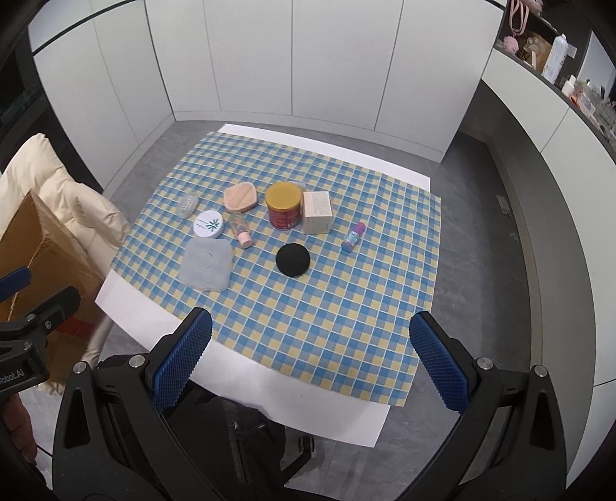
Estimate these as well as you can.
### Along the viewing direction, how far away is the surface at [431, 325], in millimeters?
88mm

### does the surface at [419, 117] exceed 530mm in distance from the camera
Yes

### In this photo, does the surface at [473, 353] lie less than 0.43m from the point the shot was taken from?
No

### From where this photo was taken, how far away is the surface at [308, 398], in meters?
0.27m

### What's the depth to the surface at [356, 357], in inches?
12in

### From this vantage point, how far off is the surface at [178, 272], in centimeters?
35cm

